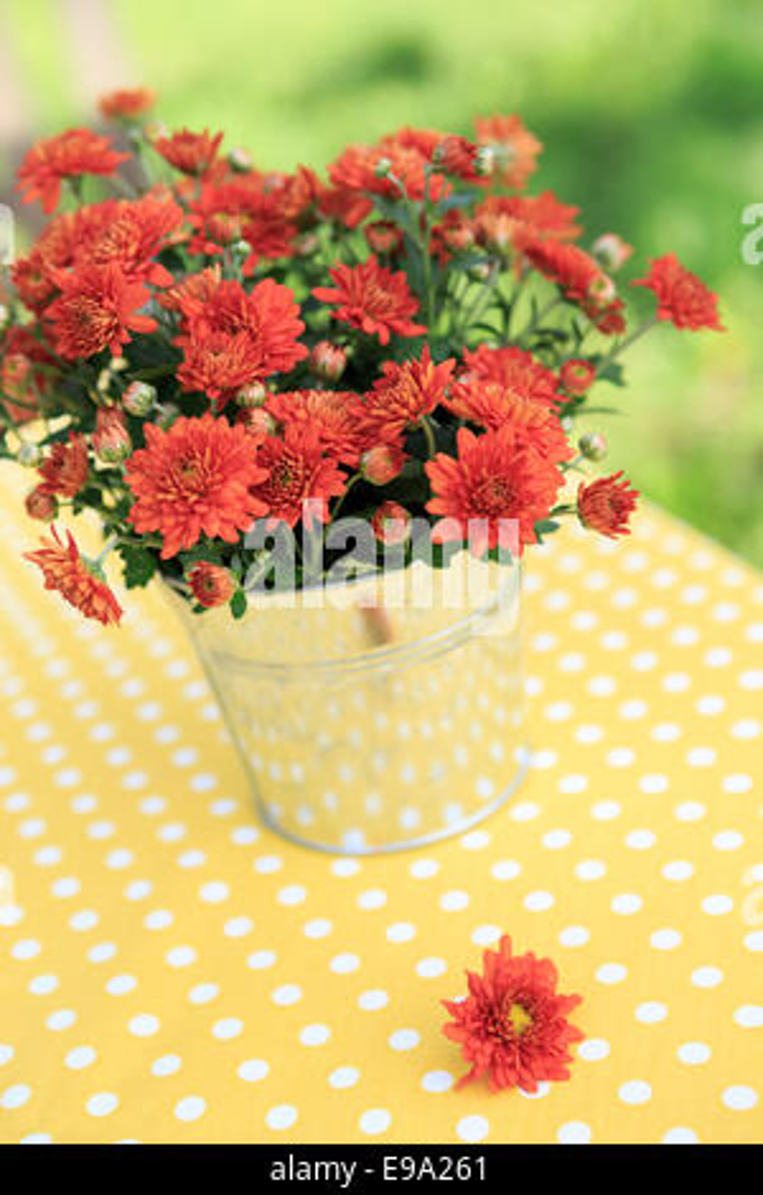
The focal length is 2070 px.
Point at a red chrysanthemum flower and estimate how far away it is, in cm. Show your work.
Position in the image: (515, 1023)
Edge pixels: (502, 939), (527, 1092)
Size in pixels = √((527 - 502)² + (1092 - 939)²) = 155 px
Actual size ≈ 4.8 cm
Depth = focal length · actual size / size in pixels = 2070 · 4.8 / 155 = 64.1 cm
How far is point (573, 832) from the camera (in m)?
0.737
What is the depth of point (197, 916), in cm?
73.4
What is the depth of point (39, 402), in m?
0.724
